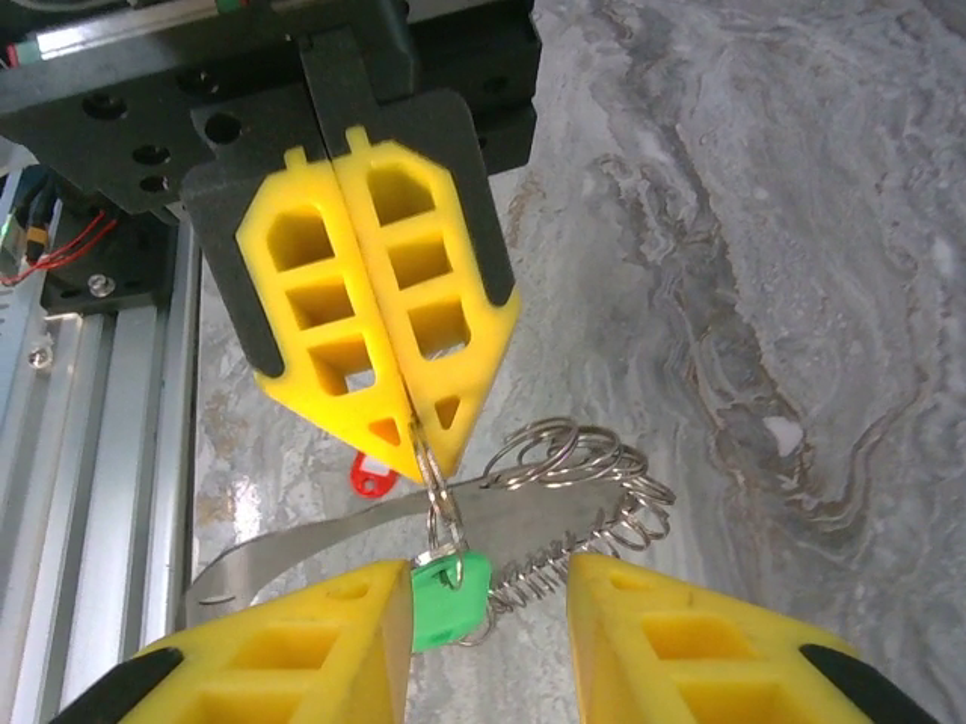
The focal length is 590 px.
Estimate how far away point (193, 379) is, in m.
0.32
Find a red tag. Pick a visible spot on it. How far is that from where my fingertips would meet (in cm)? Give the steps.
Where the fingertips would meet: pixel (491, 585), depth ~ 9.3 cm
Red tag: pixel (369, 475), depth ~ 28.3 cm
Ahead = object depth - fingertip depth = 28.3 - 9.3 = 19.0 cm
Right of the fingertips ~ -5.7 cm
Down from the fingertips ~ 1.9 cm
Distance = sqrt(ahead**2 + right**2 + down**2) = sqrt(19.0**2 + (-5.7)**2 + 1.9**2) = 19.9 cm
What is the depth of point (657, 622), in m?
0.07
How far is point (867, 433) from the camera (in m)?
0.30
